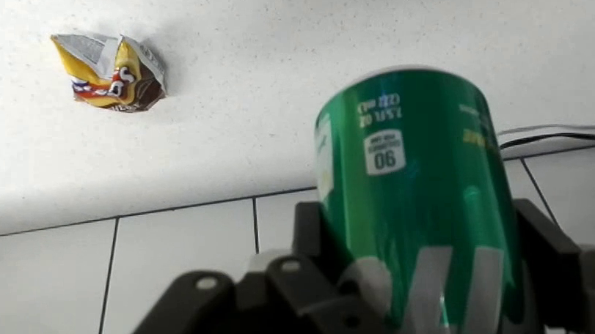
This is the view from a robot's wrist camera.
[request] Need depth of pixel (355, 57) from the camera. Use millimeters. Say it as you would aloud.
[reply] Six hundred thirty-one millimetres.
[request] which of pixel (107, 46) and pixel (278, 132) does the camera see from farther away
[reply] Pixel (278, 132).
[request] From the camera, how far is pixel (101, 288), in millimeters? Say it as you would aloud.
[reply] Seven hundred eleven millimetres.
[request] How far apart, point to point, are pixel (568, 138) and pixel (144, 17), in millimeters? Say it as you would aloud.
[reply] Six hundred one millimetres.
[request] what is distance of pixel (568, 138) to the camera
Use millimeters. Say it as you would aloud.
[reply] Seven hundred seventy-four millimetres.
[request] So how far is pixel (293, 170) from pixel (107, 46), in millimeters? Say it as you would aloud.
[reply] Three hundred eight millimetres.
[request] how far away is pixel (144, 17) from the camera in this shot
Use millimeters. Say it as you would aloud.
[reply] Five hundred sixty-six millimetres.
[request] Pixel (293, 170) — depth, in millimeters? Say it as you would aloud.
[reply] Seven hundred sixty-four millimetres.
